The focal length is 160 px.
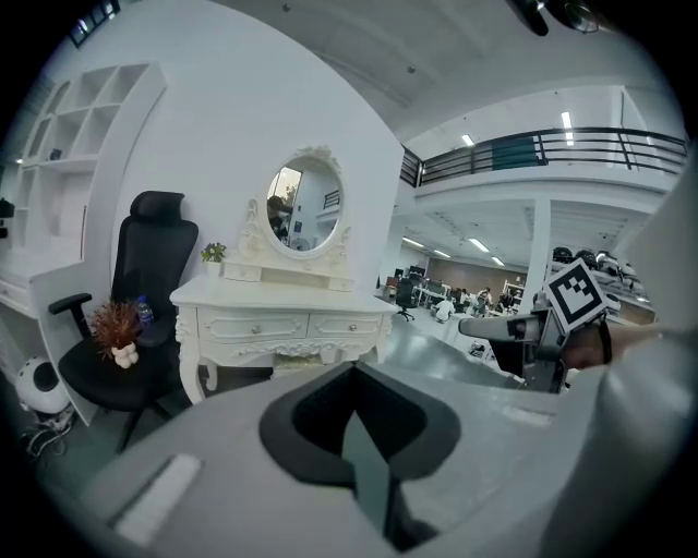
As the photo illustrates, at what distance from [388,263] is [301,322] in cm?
426.9

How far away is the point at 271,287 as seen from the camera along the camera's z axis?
0.728 metres

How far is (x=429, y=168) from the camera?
2955 mm

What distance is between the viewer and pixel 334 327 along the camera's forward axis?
68.8 cm

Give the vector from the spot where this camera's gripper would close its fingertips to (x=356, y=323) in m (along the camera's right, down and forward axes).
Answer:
(0.018, 0.145, 0.620)

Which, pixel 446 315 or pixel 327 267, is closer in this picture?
pixel 327 267

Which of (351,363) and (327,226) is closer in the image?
(351,363)

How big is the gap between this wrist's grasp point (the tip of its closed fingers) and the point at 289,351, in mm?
593

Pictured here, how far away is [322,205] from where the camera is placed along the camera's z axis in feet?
3.198

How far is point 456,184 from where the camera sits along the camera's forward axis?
218.8cm

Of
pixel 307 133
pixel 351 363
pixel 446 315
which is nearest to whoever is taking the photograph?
pixel 351 363

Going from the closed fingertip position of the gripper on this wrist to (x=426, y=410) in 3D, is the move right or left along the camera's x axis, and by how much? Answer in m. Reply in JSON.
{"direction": "right", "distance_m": 0.023}

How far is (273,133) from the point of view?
2.286 ft

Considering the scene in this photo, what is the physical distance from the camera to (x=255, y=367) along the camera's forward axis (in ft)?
3.416

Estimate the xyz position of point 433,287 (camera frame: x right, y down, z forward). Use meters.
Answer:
(2.797, 0.263, 5.194)

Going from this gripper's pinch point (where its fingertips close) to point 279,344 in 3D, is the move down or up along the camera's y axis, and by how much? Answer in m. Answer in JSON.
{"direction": "down", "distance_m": 0.196}

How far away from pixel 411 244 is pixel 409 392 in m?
5.501

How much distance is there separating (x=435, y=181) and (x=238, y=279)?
3677mm

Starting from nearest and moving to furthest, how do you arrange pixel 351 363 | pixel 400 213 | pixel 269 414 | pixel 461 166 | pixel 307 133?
pixel 269 414 → pixel 351 363 → pixel 307 133 → pixel 461 166 → pixel 400 213

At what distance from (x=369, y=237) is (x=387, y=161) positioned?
638 millimetres

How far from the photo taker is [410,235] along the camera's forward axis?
486.1 cm

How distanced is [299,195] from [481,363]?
3.382 meters

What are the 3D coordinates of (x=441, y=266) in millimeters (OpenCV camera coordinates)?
(3213, -459, 5393)

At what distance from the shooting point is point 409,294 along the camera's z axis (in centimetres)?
454.5

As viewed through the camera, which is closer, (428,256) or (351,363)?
(351,363)

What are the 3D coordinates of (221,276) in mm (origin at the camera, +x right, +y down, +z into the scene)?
(-605, -15, 663)

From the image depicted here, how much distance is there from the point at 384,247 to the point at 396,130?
3890 mm
